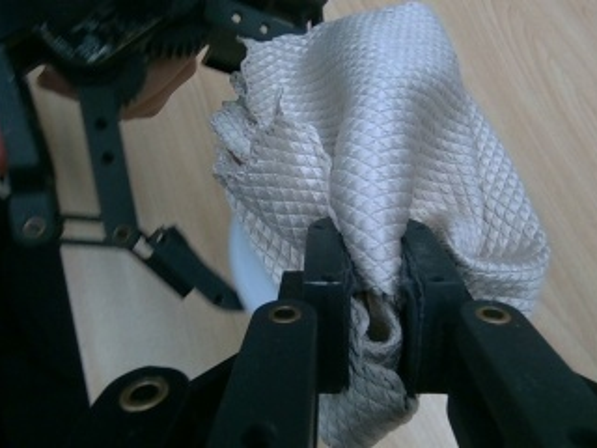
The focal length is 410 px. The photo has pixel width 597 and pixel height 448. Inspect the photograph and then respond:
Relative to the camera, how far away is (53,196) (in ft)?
0.407

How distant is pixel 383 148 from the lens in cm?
9.2

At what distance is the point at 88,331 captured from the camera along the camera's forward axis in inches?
9.63

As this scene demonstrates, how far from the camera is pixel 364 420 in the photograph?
88 mm

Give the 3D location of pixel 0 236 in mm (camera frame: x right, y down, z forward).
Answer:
(-230, 9, 332)

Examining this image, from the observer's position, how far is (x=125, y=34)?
12.7 cm

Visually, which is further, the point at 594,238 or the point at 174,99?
the point at 174,99

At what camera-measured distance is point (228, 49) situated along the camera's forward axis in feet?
0.472

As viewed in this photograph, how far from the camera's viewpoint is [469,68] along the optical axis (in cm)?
28.5

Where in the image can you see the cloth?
[385, 122]

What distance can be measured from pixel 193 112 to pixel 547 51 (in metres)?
0.263

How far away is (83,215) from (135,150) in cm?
17.2

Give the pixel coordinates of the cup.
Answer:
(245, 262)

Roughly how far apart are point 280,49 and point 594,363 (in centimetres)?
22.7

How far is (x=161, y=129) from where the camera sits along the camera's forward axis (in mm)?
291

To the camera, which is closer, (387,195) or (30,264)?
(387,195)

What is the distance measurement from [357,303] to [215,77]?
260 mm

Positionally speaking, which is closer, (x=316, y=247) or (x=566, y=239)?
(x=316, y=247)

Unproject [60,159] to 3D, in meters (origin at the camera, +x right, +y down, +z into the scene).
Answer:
(-0.161, -0.044, 0.289)
